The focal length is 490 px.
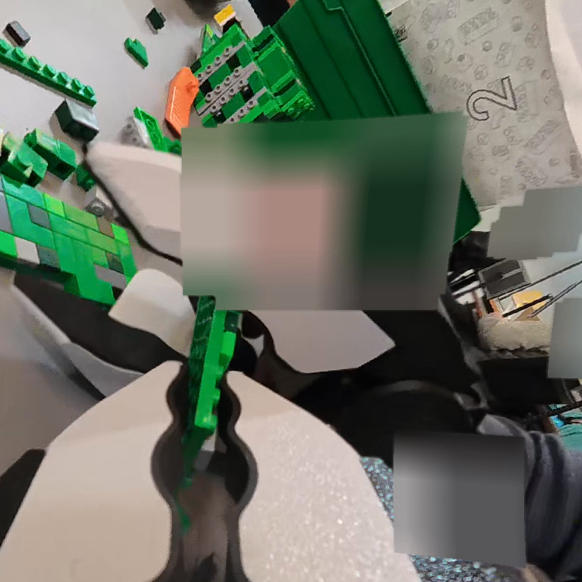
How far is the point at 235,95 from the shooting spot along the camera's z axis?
0.373m

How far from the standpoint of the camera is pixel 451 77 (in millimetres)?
525

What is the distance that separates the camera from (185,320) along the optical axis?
0.184 metres

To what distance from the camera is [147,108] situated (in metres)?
0.309

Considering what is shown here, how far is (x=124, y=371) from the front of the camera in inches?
5.35

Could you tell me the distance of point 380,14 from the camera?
0.527 m

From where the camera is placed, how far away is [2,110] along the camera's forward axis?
0.613 feet

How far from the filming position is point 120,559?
0.206ft
